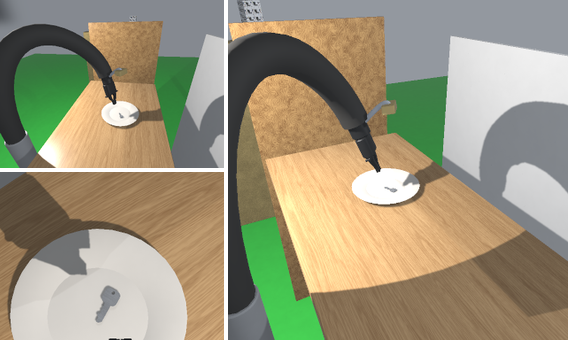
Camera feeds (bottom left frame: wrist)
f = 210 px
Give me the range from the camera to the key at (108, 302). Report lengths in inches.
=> 10 in
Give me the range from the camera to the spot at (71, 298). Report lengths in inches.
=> 10 in
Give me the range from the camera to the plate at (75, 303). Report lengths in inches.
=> 10 in
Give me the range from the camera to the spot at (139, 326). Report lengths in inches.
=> 10 in
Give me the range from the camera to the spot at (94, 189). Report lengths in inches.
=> 11 in
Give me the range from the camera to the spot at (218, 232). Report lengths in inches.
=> 11 in
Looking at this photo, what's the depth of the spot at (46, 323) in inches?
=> 9 in
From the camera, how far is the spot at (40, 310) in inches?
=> 10 in
